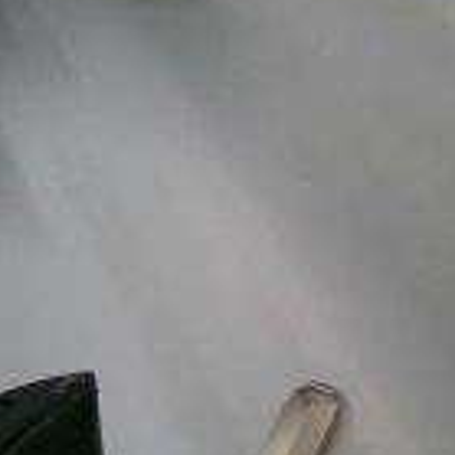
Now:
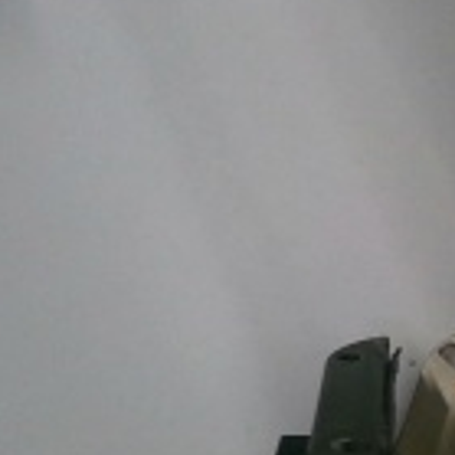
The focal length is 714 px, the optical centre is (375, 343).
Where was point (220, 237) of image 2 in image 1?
[154, 345]
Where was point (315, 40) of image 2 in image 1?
[212, 211]
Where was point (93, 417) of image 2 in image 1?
out of view
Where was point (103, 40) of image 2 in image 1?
[72, 233]
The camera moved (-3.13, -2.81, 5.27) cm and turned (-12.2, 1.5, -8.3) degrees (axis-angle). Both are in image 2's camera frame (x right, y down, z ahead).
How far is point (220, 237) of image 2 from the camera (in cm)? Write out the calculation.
Match in image 1: (154, 345)
Lens distortion: small
Corrected for the turn = (154, 345) rotated by (12.2, -1.5, 8.3) degrees = (140, 156)
Parallax in y = 156 - 237 = -81 px
Pixels from centre = 156 - 343 = -187 px
Depth = (focal length * move down - pixels from centre * move ahead) / parallax = (714 * (-2.81) - (-187) * 5.27) / (-81) = (-2006.34 - (-985.49)) / (-81) = -1020.85 / (-81) = 12.6 cm
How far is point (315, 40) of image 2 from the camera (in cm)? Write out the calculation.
Match in image 1: (212, 211)
Lens distortion: small
Corrected for the turn = (212, 211) rotated by (12.2, -1.5, 8.3) degrees = (214, 18)
Parallax in x = 214 - 315 = -101 px
Pixels from centre = 214 - 375 = -161 px
Depth = (focal length * move right - pixels from centre * move ahead) / parallax = (714 * (-3.13) - (-161) * 5.27) / (-101) = (-2234.82 - (-848.47)) / (-101) = -1386.35 / (-101) = 13.7 cm
